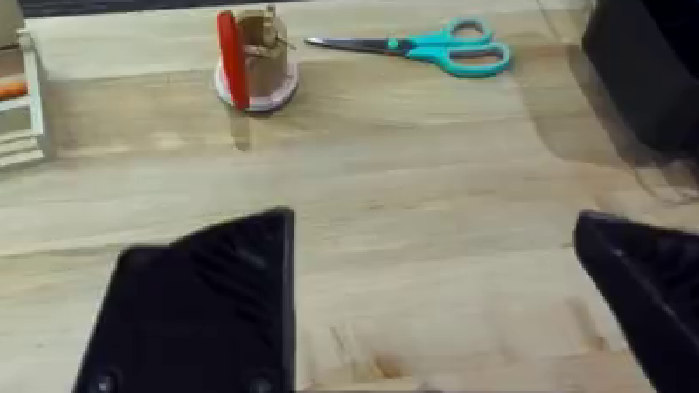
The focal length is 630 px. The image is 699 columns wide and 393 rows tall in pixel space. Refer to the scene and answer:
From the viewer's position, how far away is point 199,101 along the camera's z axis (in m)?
0.597

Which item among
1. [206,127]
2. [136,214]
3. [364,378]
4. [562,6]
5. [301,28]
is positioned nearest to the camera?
[364,378]

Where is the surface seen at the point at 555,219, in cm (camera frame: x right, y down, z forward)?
(17.9, 2.0, 57.4)

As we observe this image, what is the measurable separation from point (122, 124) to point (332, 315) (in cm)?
26.4

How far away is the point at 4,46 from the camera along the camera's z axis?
21.77 inches

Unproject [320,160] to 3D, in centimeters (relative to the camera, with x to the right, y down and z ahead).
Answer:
(-2.7, -3.3, 57.8)

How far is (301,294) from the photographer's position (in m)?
0.511

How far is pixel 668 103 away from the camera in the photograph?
0.532 metres

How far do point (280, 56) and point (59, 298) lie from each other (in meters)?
0.275

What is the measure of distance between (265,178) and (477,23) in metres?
0.292

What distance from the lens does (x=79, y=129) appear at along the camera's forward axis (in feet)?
1.857

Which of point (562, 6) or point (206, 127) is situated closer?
point (206, 127)

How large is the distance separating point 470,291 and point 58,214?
35.1cm

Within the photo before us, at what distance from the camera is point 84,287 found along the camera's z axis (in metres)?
0.494

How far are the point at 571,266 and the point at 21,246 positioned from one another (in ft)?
1.499

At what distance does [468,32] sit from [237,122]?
26.8cm

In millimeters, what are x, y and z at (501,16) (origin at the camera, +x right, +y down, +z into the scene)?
(164, -195, 696)

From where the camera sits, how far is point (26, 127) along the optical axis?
0.545 meters

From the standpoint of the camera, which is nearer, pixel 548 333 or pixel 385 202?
pixel 548 333

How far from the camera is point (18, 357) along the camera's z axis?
46.2 centimetres

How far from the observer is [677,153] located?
0.626m

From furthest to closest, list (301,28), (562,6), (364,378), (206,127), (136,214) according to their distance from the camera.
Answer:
(562,6) → (301,28) → (206,127) → (136,214) → (364,378)
